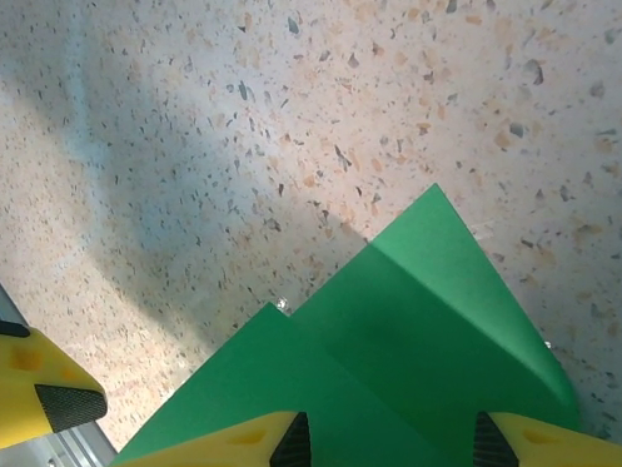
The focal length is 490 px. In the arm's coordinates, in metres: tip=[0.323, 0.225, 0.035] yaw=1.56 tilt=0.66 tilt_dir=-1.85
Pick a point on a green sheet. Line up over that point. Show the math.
Green sheet: pixel (414, 341)
Where the gripper would land: (457, 378)
Gap right in the picture ≈ -0.012 m
Gap up in the picture ≈ 0.006 m
Picture right, in the arm's axes = (cos(yaw), sin(yaw)) = (cos(1.56), sin(1.56)) = (0.011, 1.000)
Picture up, in the arm's axes = (-sin(yaw), cos(yaw)) = (-1.000, 0.011)
Move = gap right × picture right + gap up × picture up = -0.012 × (0.011, 1.000) + 0.006 × (-1.000, 0.011) = (-0.006, -0.012) m
New position = tip + move = (0.323, 0.225) + (-0.006, -0.012) = (0.317, 0.213) m
Length of the move = √((-0.006)² + (-0.012)²) = 0.013 m
Lined up already (within 0.02 m)? 0.013 < 0.02, so yes
